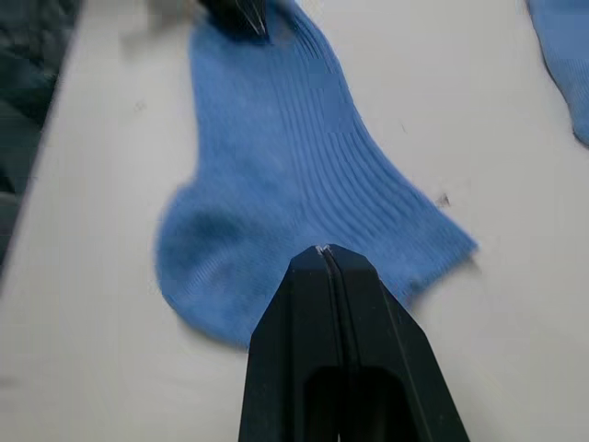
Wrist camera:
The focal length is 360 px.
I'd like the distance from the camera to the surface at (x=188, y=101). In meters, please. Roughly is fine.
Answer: Roughly 0.17 m.
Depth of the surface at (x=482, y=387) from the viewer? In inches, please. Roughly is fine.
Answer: Roughly 4 in.
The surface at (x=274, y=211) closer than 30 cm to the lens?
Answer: Yes.
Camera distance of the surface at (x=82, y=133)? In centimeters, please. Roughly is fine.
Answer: Roughly 16 cm.
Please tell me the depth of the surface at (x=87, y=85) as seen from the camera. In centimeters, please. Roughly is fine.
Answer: Roughly 18 cm.
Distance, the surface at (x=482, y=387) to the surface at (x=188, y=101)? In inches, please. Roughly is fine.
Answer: Roughly 6 in.
